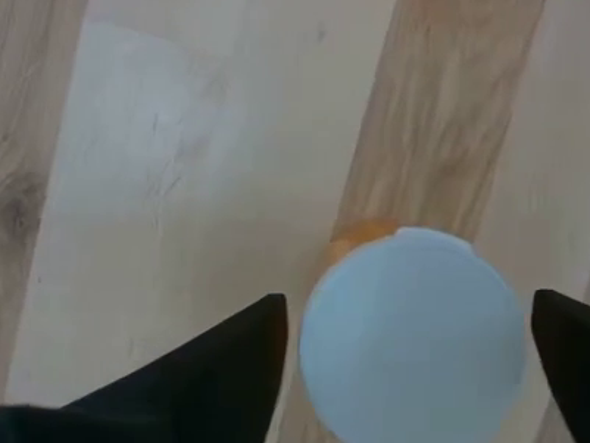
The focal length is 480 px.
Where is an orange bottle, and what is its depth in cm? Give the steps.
Pixel: (414, 339)
Edges: (302, 324), (524, 364)
Size in pixels = sqrt((524 - 302)**2 + (364 - 324)**2) = 226 px
Actual size ~ 4.4 cm
Depth = focal length * actual size / size in pixels = 480 * 4.4 / 226 = 9.3 cm
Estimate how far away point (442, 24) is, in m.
0.147
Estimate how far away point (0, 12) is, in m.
0.134
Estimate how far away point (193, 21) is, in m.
0.140
